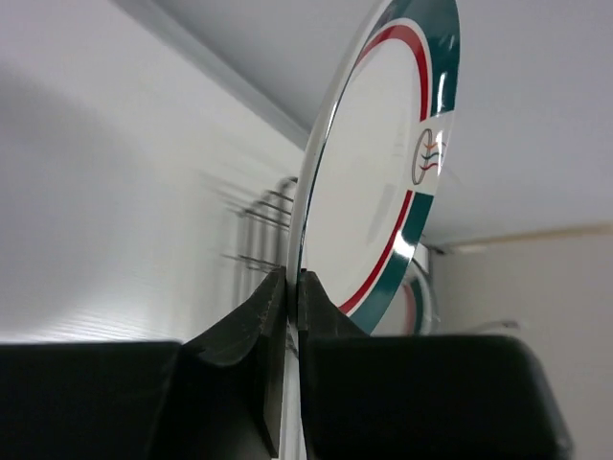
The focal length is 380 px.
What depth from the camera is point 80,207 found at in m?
0.341

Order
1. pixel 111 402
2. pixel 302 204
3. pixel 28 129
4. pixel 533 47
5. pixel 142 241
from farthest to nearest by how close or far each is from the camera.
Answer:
pixel 533 47, pixel 142 241, pixel 28 129, pixel 302 204, pixel 111 402

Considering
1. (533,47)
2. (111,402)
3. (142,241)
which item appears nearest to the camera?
(111,402)

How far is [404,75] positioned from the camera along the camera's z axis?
6.80 inches

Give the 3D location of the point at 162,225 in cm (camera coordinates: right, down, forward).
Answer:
(-15.8, -0.5, 40.1)

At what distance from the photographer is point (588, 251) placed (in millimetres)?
986

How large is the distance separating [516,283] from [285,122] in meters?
0.854

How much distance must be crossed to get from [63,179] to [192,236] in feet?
0.459

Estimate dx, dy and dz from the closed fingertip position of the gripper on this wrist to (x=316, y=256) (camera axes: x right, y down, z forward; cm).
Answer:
(1.0, -0.6, 3.0)

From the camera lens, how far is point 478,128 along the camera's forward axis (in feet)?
2.131

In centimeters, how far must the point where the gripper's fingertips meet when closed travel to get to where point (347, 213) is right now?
5.2

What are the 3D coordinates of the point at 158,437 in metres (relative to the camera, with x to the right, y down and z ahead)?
(-0.012, 0.017, 0.030)

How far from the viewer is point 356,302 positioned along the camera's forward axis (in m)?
0.215

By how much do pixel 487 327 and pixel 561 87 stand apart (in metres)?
0.738

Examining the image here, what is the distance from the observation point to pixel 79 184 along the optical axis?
342 millimetres

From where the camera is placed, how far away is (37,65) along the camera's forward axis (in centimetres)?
32.9

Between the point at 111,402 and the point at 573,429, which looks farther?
the point at 573,429

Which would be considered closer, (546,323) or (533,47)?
(533,47)

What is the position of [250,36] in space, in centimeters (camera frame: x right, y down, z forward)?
(-8.1, -26.3, 50.8)

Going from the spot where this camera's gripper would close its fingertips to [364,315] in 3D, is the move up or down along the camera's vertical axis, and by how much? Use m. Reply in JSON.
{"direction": "down", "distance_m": 0.032}

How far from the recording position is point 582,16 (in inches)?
17.29

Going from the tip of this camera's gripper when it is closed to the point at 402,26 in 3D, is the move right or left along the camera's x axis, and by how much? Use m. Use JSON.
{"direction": "right", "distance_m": 0.045}

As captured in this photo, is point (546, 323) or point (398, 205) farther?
point (546, 323)

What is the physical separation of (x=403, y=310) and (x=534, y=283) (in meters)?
0.468

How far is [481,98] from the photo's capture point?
57.8 cm

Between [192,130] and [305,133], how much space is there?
0.230 m

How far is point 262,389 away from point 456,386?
0.043m
